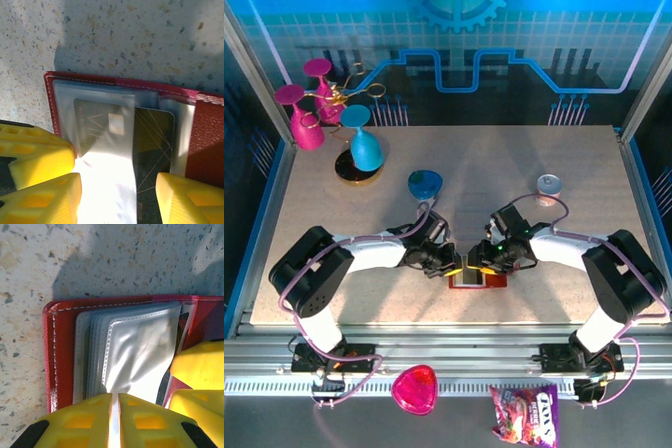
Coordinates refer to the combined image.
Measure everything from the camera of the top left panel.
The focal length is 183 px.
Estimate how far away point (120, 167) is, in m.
0.101
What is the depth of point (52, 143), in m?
0.115
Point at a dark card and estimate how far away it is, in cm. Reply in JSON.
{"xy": [153, 135], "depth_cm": 8.2}
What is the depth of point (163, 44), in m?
0.075
